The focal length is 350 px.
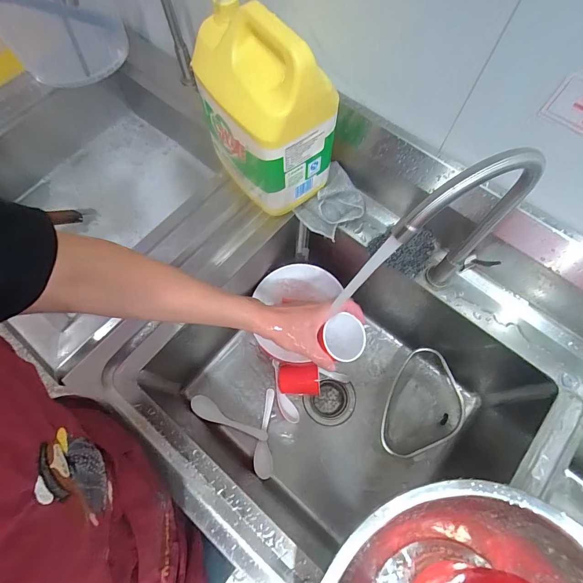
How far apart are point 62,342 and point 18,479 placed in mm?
411

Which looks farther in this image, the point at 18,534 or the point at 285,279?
the point at 285,279

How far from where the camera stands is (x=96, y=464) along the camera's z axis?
11.47 inches

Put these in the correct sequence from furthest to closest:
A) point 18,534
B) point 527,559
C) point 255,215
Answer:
point 255,215 → point 527,559 → point 18,534

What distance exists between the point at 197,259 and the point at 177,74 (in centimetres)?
43.6

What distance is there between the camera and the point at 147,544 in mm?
337

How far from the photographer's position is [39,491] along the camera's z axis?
19.5 centimetres

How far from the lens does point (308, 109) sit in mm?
432

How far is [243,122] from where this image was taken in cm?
45.0

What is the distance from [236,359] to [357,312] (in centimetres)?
37.8

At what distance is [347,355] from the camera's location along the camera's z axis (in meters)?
0.510

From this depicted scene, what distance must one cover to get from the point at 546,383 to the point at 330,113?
1.698 ft

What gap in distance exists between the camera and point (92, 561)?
0.730 feet

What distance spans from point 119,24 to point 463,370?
105.3 centimetres

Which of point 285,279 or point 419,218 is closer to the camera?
point 419,218

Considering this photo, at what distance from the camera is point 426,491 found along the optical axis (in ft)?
1.220

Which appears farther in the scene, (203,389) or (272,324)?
(203,389)

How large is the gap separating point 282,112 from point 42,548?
0.440 meters

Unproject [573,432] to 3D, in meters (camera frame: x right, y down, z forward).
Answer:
(0.404, 0.203, 0.506)

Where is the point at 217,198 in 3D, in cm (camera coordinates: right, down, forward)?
(-13.3, -16.8, 63.5)

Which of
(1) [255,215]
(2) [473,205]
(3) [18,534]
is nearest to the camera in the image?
(3) [18,534]

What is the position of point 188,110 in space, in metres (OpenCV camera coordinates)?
(-0.225, -0.396, 0.774)

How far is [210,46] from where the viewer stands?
18.18 inches
